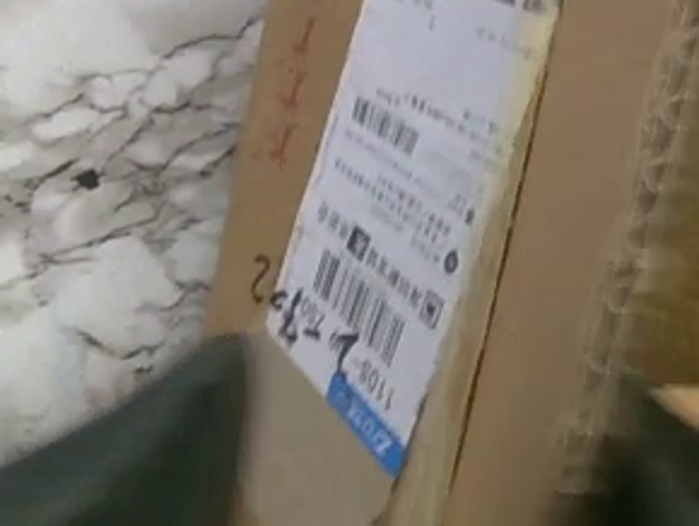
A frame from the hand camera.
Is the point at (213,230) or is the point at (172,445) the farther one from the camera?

The point at (213,230)

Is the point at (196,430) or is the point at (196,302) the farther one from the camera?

The point at (196,302)

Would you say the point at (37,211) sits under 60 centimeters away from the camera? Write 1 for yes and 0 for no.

1

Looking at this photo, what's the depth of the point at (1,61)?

32.5 centimeters

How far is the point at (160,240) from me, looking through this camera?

34.9 centimeters

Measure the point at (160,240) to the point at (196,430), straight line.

23.7 centimeters

